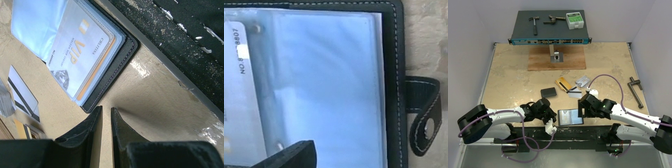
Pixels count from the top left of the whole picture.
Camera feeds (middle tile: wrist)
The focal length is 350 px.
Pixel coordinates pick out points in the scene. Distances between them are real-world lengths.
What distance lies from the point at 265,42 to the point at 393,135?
3.32 inches

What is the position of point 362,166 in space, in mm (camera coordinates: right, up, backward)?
(16, -47, -200)

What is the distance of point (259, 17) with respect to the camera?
194 mm

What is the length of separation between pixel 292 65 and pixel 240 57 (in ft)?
0.089

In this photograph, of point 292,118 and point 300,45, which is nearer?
point 300,45

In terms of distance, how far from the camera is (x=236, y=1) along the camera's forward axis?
20.0cm

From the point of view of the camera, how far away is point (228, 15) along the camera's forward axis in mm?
196

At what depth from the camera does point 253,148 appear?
0.224 metres

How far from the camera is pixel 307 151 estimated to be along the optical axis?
5.57 inches

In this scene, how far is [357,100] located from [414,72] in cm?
3.3

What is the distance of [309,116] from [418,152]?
64 millimetres

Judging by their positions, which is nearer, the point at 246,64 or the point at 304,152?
the point at 304,152

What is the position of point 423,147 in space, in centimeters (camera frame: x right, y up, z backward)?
(4.5, -3.3, -17.7)

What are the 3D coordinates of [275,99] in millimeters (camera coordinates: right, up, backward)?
(-32, -8, -208)

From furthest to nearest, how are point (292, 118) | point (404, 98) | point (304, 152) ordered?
point (292, 118) > point (404, 98) > point (304, 152)

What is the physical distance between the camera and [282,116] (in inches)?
8.33

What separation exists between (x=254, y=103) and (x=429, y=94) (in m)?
0.097

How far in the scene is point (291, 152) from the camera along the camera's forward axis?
0.424 feet

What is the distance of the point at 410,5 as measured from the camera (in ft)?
0.560

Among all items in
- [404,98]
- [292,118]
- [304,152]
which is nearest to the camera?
[304,152]

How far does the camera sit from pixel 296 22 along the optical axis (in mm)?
186

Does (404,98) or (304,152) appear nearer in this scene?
(304,152)

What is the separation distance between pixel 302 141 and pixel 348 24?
0.207 ft
